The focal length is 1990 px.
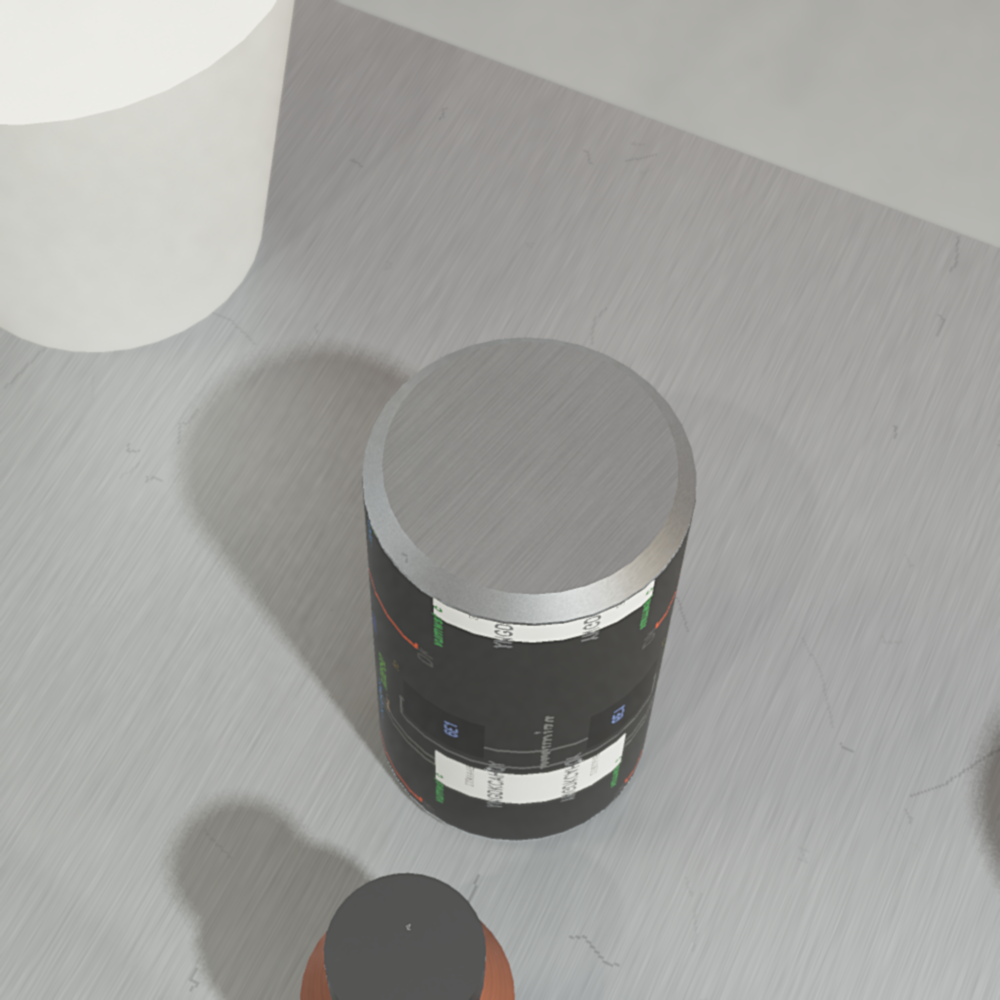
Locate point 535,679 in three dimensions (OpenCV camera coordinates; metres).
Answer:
(0.007, 0.036, 0.397)

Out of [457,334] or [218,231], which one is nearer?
[218,231]

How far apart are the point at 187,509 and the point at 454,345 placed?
0.288ft

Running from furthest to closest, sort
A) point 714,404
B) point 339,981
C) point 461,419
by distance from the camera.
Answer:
point 714,404 > point 461,419 > point 339,981

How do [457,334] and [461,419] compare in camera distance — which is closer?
[461,419]

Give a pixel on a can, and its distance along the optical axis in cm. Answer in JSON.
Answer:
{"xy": [522, 580], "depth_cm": 37.6}

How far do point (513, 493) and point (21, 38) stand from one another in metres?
0.166

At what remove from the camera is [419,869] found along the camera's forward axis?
47.4 cm

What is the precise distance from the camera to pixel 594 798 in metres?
0.466

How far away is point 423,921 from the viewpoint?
0.371 m

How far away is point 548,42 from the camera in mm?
1445

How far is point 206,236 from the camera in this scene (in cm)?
51.6

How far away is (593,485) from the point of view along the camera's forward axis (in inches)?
15.25

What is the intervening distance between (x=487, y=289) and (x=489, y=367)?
0.165m

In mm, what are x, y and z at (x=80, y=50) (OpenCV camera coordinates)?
(-95, -102, 451)

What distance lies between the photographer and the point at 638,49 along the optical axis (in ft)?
4.737

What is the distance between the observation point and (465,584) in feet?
1.234

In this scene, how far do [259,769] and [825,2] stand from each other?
1.117 metres
